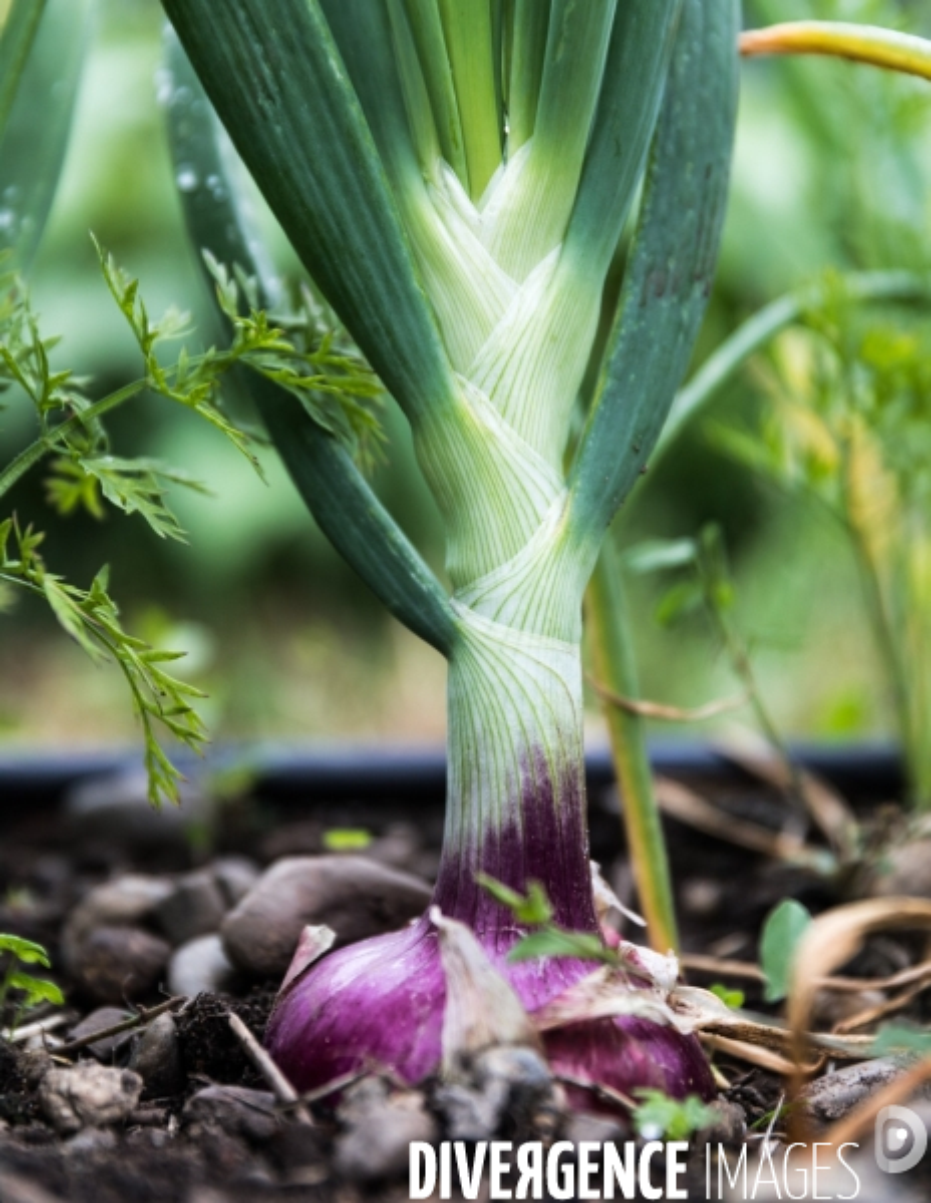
Estimate the true distance between the pebble at <314, 905> and the young seedling leaf at <562, 947>. Reply in plain English.
roughly 109 mm
Which of the purple onion skin at <412, 1003> and the pebble at <314, 905> is the physically bigger object? Reply in plain English.
The purple onion skin is larger.
between the purple onion skin at <412, 1003> and the pebble at <314, 905> which is further from camera
Reply in plain English.
It would be the pebble.
Which lies at the greater depth: the plant stem at <631, 746> or the young seedling leaf at <562, 947>? Reply in plain English.
The plant stem is farther.
